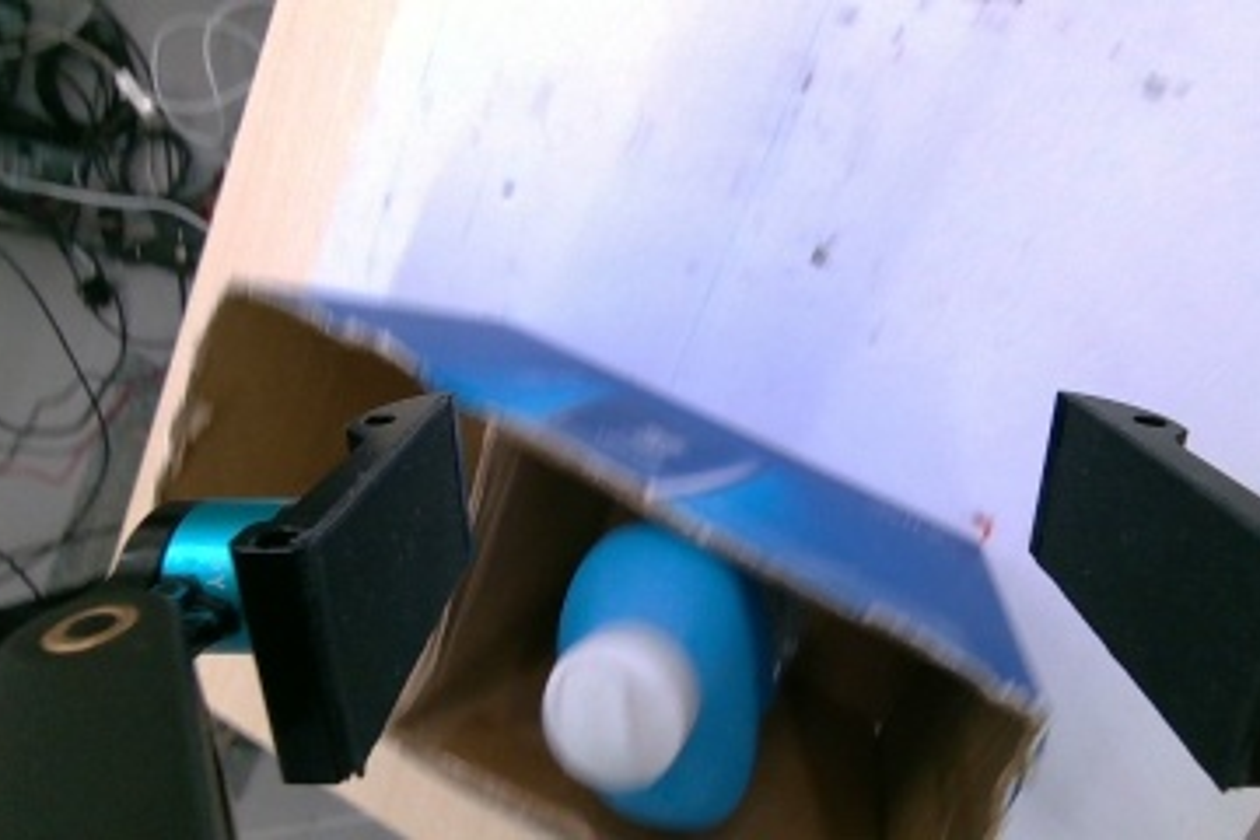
Planning a pinch grasp: is the white cap seen at (621, 701) narrower than the 0.07 meters finger gap? (Y/N) Y.
closest to cam between the box seen at (873, 782) and the white cap seen at (621, 701)? white cap
